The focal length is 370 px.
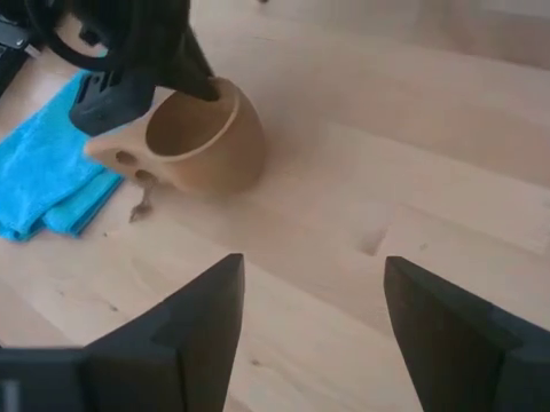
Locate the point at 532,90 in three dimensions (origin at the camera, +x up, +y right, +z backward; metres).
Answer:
(0.088, 0.196, -0.275)

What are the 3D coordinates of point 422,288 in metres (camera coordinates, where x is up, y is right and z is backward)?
(-0.019, 0.033, -0.083)

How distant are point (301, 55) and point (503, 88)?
18.1 cm

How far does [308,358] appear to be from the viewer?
27.1 centimetres

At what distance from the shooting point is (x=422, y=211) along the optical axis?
0.276m

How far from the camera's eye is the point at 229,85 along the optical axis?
306 millimetres

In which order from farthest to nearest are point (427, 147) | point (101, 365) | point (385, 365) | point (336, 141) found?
point (336, 141), point (427, 147), point (385, 365), point (101, 365)

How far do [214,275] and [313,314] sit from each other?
0.206 meters

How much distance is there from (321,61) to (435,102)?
11.5 cm

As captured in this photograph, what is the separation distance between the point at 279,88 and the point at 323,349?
238 mm

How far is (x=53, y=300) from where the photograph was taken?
0.376 meters

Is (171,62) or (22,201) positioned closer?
(171,62)

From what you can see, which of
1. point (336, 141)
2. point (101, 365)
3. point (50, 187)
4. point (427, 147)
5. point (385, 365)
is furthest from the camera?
point (50, 187)

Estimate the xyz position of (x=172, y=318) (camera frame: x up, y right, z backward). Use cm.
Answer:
(-2.0, -1.9, -6.8)

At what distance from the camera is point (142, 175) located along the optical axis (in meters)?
0.351

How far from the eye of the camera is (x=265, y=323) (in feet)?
0.955

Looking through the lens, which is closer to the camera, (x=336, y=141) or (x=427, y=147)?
(x=427, y=147)

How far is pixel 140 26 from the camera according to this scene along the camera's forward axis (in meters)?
0.230

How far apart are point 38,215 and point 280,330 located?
29.8 cm

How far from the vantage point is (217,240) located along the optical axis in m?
0.331

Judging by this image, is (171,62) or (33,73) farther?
(33,73)

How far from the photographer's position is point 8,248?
0.423 metres

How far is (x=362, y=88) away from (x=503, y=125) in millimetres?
117
